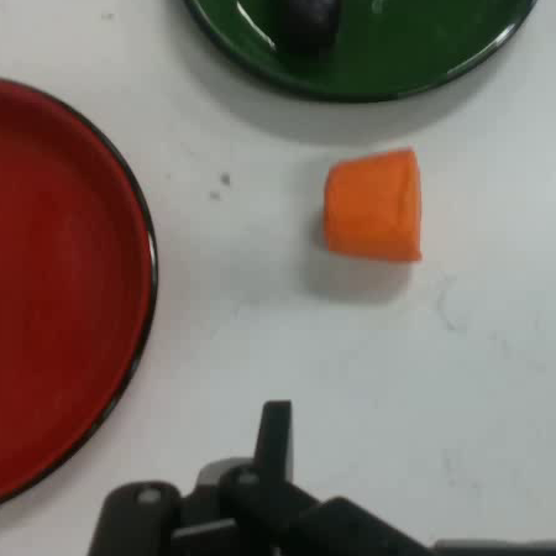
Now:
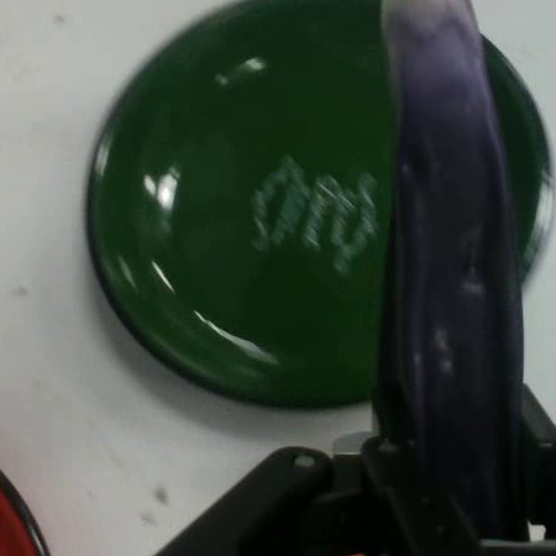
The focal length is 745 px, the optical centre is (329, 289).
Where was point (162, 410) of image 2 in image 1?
[227, 117]
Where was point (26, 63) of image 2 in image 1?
out of view
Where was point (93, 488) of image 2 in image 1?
[171, 171]
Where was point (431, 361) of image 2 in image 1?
out of view
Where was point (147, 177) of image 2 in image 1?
out of view
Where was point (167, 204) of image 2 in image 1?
out of view
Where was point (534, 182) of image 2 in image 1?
out of view
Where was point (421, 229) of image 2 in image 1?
out of view
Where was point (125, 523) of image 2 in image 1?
[196, 197]
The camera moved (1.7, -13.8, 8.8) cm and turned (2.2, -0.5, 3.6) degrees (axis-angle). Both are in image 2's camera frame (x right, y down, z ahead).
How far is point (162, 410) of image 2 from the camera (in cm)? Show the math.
In image 1: (227, 117)
Lens distortion: small
Corrected for the turn = (227, 117) rotated by (-2.2, 0.5, -3.6) degrees = (225, 154)
Shift in y = 154 - 410 = -256 px
Pixels from centre = 154 - 289 = -135 px
Depth = (focal length * move down - pixels from centre * move ahead) / shift = (745 * (-13.8) - (-135) * 8.8) / (-256) = (-10281 - (-1188)) / (-256) = -9093 / (-256) = 35.5 cm
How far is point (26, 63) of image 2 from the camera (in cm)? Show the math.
In image 1: out of view, so can't triangulate
Estimated depth ≈ 41.1 cm
